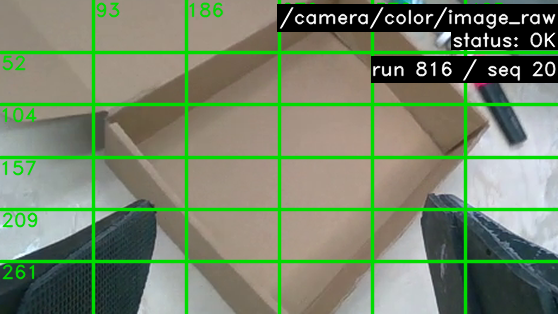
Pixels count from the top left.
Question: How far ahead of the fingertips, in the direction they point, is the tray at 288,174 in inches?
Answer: 6.5

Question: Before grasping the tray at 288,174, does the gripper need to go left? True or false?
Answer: true

